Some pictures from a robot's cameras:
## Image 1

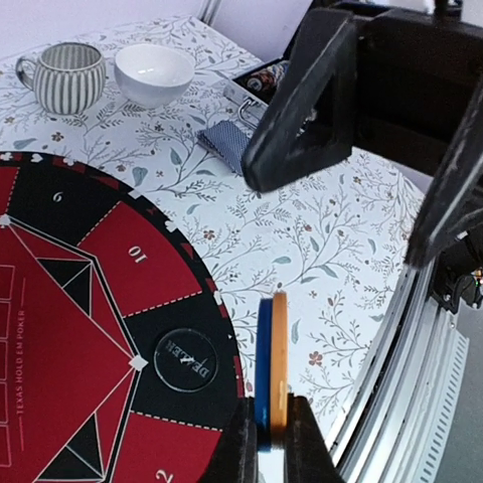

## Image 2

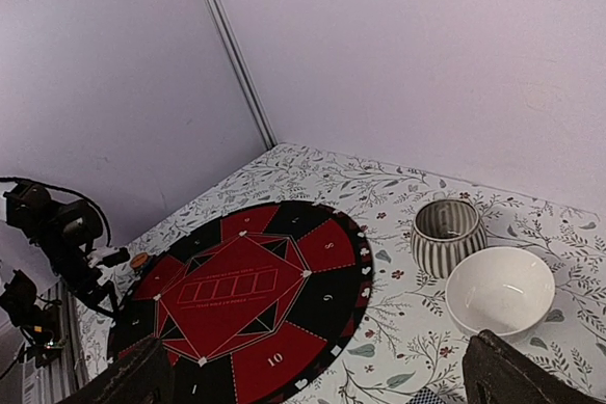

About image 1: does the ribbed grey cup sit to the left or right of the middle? Left
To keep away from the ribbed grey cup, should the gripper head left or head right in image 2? Left
